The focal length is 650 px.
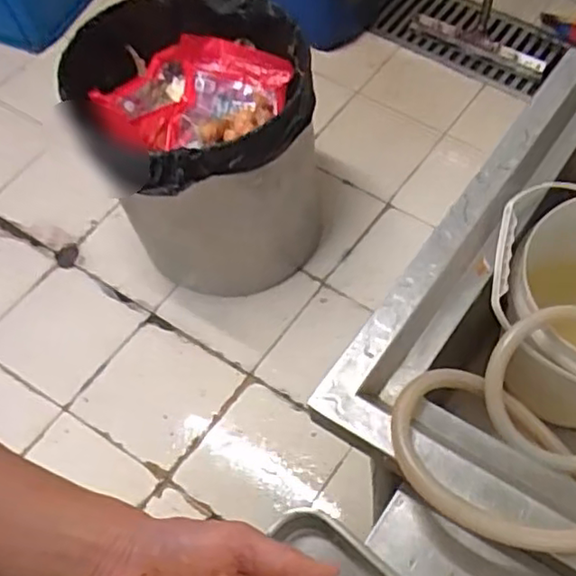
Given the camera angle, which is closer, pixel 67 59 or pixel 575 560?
pixel 575 560

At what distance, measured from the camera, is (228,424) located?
1461mm

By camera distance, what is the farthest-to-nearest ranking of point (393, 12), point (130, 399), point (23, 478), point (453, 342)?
point (393, 12) > point (130, 399) > point (453, 342) > point (23, 478)

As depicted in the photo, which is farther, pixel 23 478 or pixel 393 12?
pixel 393 12

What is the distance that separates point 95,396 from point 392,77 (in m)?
1.181

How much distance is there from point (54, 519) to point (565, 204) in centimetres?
66.1

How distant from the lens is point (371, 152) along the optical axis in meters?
1.924

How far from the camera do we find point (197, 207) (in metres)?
1.393

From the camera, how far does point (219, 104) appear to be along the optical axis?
1480 millimetres

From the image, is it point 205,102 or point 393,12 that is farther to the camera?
point 393,12

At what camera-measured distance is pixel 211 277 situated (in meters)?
1.577

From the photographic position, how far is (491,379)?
0.682 m

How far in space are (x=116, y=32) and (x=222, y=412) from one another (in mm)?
832

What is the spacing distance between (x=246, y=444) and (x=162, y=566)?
3.512ft

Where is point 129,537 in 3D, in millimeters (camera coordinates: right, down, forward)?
(-99, 159, 413)

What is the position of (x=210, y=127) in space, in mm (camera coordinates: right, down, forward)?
(-153, -328, 1450)

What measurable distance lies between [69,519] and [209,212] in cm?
103.8

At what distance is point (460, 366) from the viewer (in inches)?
26.59

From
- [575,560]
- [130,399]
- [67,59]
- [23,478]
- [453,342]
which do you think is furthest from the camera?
[130,399]

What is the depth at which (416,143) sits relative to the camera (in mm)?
1843

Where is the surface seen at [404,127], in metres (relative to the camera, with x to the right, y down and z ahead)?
(0.331, -0.440, 1.855)

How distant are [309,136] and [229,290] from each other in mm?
410

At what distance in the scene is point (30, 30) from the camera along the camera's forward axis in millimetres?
2075
